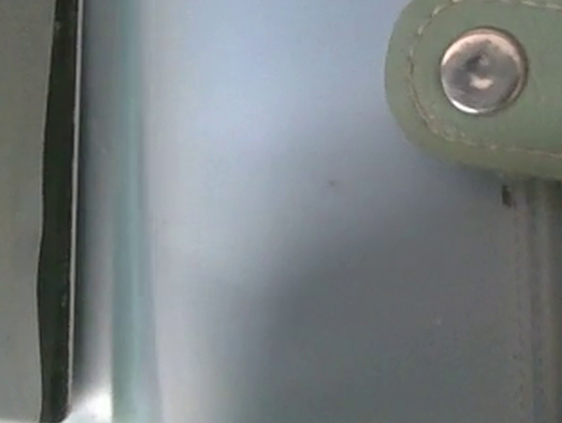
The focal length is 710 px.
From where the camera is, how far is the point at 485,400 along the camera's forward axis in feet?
0.298

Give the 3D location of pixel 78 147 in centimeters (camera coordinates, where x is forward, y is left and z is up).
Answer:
(12.5, 3.4, 1.1)

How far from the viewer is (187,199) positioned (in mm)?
105

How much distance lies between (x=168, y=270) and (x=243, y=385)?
0.066ft

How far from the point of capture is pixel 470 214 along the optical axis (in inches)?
3.54

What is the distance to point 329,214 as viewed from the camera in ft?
0.313

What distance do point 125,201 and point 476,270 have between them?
61 mm

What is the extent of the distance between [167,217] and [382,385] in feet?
0.130

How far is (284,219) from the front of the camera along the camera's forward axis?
0.321 feet

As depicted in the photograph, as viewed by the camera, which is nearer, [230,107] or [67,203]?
[230,107]

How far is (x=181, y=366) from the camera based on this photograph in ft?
0.355

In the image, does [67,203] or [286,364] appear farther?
[67,203]

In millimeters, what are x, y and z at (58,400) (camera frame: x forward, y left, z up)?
(126, 37, -32)

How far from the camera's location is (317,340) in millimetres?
98

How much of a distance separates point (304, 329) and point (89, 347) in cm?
4.6

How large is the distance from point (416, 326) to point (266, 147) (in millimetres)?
32

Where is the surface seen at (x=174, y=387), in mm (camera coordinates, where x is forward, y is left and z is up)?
(109, 16, -26)

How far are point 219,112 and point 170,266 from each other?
0.079 feet

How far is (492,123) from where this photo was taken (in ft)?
0.273

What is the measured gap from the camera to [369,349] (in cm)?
9.5
